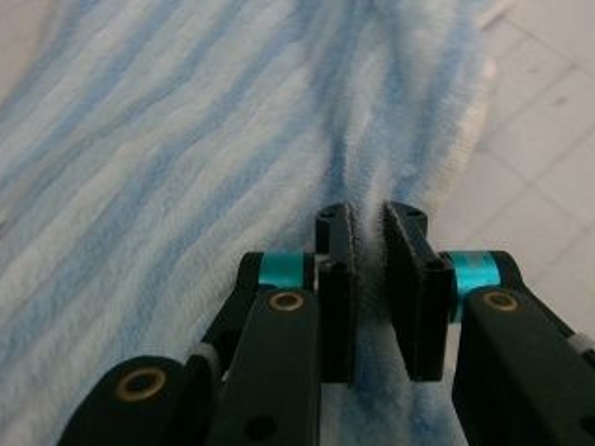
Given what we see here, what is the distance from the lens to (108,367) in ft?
0.307

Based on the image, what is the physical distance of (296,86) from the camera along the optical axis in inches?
5.55

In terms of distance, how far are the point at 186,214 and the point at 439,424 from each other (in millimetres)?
82

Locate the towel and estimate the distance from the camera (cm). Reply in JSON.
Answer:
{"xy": [162, 186], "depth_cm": 13.1}

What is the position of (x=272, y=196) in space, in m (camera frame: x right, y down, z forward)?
(-0.007, -0.008, 0.124)

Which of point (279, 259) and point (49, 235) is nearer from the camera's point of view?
point (279, 259)

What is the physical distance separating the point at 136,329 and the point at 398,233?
6.3cm

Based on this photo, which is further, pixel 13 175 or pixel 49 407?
pixel 13 175

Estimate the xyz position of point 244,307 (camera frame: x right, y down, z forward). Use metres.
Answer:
(-0.010, 0.016, 0.076)

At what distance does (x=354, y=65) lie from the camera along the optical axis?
0.139 metres

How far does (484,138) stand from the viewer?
12.3 cm

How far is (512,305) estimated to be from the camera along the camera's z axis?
0.209 ft

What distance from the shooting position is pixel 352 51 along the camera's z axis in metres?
0.142

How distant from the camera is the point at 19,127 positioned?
14.9cm

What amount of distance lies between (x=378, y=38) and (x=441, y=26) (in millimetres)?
23

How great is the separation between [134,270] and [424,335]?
69mm

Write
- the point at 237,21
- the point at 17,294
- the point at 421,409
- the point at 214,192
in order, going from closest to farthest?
the point at 421,409, the point at 17,294, the point at 214,192, the point at 237,21

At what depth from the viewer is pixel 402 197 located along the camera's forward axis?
0.341 feet
